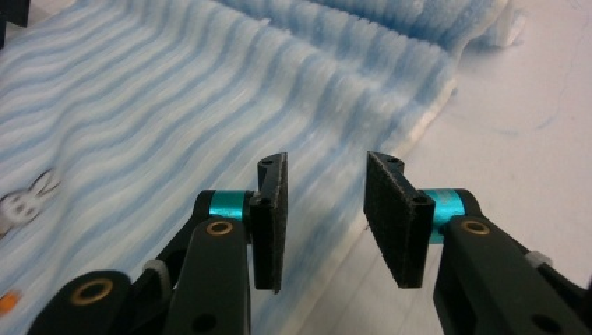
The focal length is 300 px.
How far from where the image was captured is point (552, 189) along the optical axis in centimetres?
14.2

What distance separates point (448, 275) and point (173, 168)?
0.126 metres

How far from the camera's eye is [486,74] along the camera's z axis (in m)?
0.186

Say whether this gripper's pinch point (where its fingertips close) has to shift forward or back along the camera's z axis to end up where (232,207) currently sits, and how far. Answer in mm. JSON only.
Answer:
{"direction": "back", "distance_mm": 35}

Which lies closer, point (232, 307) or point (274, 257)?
point (232, 307)

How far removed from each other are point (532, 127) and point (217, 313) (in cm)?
18.8

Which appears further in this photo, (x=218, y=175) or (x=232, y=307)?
(x=218, y=175)

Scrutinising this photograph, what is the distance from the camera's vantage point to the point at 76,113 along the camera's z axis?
0.551ft

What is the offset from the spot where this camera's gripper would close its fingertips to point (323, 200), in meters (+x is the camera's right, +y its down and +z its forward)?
(0.004, 0.009, 0.027)

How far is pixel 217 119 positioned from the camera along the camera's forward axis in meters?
0.165

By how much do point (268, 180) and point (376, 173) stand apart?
34 mm

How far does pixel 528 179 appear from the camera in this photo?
14.5cm

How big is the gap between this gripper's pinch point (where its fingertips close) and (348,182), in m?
0.035

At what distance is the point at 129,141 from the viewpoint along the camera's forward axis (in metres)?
0.157

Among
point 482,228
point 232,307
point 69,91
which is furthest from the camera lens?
point 69,91

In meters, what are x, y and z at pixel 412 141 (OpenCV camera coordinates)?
(0.061, -0.013, 0.157)

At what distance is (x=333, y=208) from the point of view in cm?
13.7

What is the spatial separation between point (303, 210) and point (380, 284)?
1.72 inches

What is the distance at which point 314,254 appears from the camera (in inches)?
4.94

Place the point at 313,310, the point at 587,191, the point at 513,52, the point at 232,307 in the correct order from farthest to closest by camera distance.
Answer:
the point at 513,52, the point at 587,191, the point at 313,310, the point at 232,307

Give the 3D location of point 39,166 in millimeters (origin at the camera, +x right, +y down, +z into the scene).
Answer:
(-127, 0, 149)

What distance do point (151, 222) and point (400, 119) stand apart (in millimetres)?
131

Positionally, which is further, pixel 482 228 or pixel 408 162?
pixel 408 162

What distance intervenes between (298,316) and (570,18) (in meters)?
0.277

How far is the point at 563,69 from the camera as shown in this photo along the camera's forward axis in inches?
7.43

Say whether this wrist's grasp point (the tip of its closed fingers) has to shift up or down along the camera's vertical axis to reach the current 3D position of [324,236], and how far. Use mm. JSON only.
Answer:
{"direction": "down", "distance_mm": 23}

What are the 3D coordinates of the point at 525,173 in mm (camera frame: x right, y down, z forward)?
(112, 3, 147)
